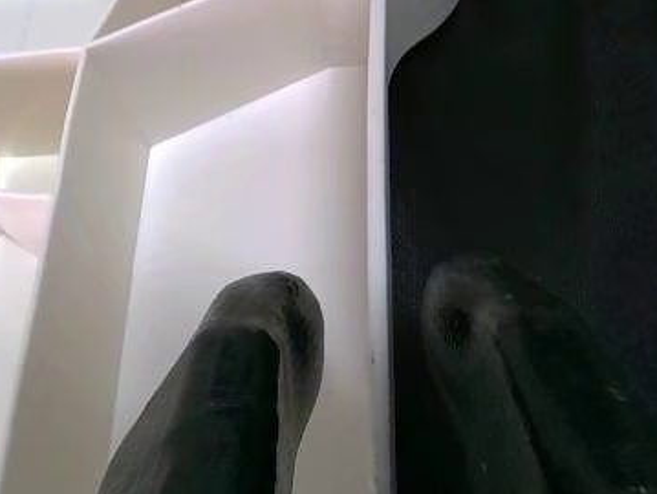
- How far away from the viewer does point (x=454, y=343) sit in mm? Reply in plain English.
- Depth: 96 mm.
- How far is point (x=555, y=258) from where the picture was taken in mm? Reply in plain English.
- Point (x=555, y=258) sits about 104 mm away.
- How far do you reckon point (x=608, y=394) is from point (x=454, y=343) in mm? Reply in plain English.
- Roughly 31 mm.
